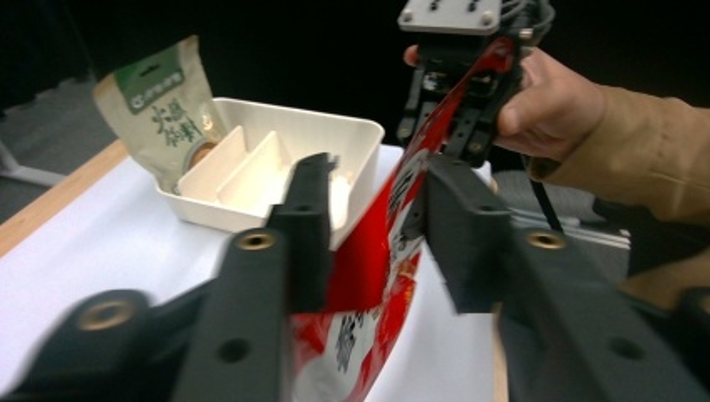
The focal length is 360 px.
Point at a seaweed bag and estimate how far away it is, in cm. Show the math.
Pixel: (154, 101)
Edge pixels: (142, 61), (190, 167)
Size in the image = √((190 − 142)² + (167 − 61)²) = 116 px
Real size ≈ 11.7 cm
Depth = focal length × real size / size in the image = 360 × 11.7 / 116 = 36.3 cm
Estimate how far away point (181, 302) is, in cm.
7.2
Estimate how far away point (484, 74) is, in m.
0.23
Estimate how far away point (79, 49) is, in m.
2.07
